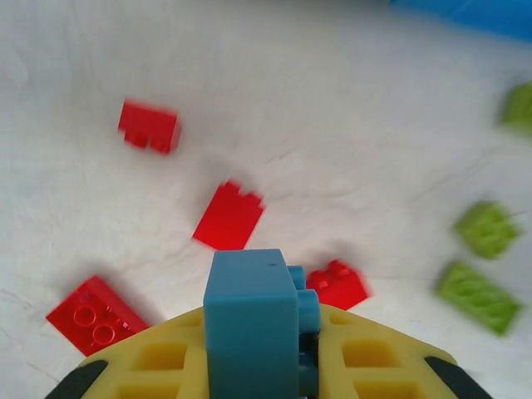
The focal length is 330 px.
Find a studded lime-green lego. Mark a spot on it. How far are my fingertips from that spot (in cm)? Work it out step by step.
Where the fingertips would meet: pixel (263, 324), depth ≈ 9.3 cm
Studded lime-green lego: pixel (518, 112), depth ≈ 23.9 cm
Ahead = object depth − fingertip depth = 23.9 − 9.3 = 14.6 cm
Right of the fingertips ≈ 18.9 cm
Down from the fingertips ≈ -10.0 cm
Distance = √(ahead² + right² + down²) = √(14.6² + 18.9² + (-10.0)²) = 25.9 cm
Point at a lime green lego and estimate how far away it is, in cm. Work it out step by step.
Position in the image: (468, 290)
Edge pixels: (467, 313), (489, 281)
Size in the image = √((489 − 467)² + (313 − 281)²) = 39 px
Actual size ≈ 3.0 cm
Depth = focal length × actual size ÷ size in the image = 330 × 3.0 ÷ 39 = 25.4 cm
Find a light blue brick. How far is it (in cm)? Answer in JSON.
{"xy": [253, 303], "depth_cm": 6.1}
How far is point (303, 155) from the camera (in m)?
0.24
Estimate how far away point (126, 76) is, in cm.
21.9
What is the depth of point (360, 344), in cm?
6.7
